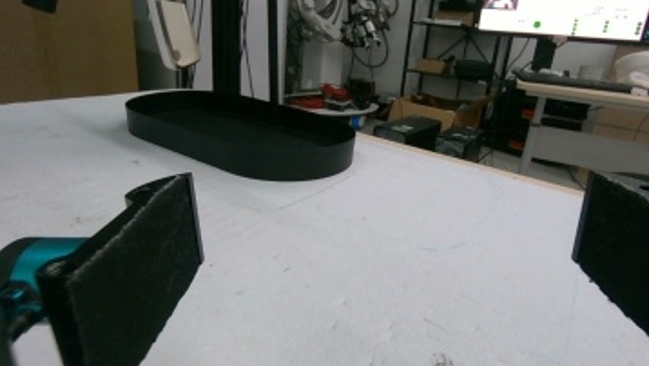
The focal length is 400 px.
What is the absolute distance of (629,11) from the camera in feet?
4.37

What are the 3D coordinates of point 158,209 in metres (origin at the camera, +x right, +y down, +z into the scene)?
(-0.031, 0.005, 0.075)

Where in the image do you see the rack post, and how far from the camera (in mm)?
(227, 37), 1440 mm

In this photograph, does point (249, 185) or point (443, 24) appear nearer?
point (249, 185)

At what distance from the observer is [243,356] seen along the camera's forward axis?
0.580 feet

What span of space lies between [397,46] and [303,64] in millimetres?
841

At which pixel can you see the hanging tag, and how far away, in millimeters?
(173, 31), 350 millimeters

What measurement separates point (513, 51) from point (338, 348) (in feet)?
10.54

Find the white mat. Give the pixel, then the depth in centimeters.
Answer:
(396,227), 29.4 centimeters

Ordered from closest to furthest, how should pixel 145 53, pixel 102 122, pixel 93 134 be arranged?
pixel 93 134
pixel 102 122
pixel 145 53

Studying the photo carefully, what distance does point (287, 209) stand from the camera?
0.31 metres

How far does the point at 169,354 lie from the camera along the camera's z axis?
0.18 metres

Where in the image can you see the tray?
(240, 140)

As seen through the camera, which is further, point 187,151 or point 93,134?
point 93,134

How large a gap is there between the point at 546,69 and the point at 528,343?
5.419ft

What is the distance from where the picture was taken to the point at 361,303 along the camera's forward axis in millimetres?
213

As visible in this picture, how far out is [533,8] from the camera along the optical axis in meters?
1.47

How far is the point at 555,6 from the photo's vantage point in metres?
1.43

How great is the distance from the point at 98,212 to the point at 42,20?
1.79m

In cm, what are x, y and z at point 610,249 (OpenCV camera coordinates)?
(6.0, 1.4, 8.0)

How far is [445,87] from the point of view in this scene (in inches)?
127.79
